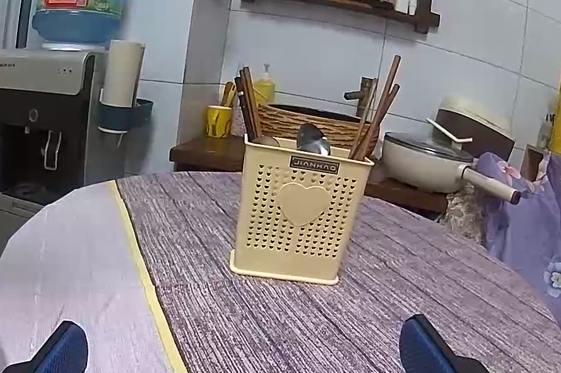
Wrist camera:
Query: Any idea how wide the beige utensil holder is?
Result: 5.1 in
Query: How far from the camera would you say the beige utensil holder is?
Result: 16.5 in
